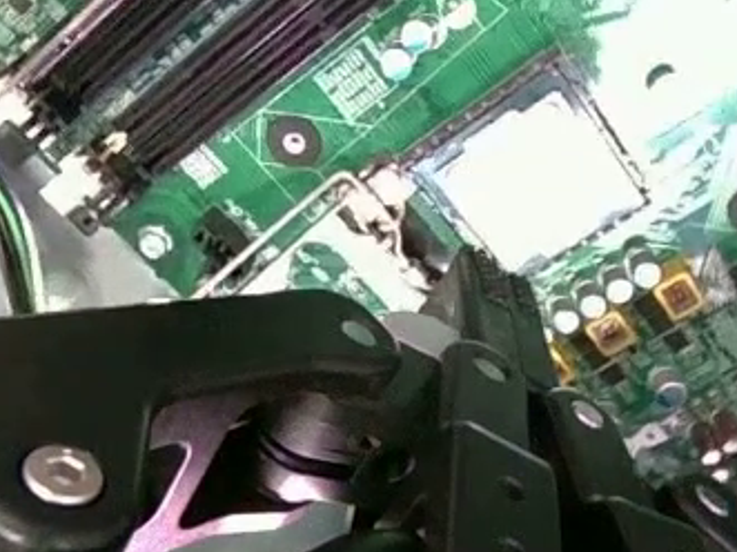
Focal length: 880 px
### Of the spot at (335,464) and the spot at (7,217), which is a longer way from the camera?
Between the spot at (335,464) and the spot at (7,217), the one lying at greater depth is the spot at (7,217).

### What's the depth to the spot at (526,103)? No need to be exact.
The picture puts the spot at (526,103) at a depth of 19 centimeters.

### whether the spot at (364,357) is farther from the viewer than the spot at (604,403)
No

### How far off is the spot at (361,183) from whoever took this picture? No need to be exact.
The spot at (361,183) lies at roughly 20 centimeters from the camera.

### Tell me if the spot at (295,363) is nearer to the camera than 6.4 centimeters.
No

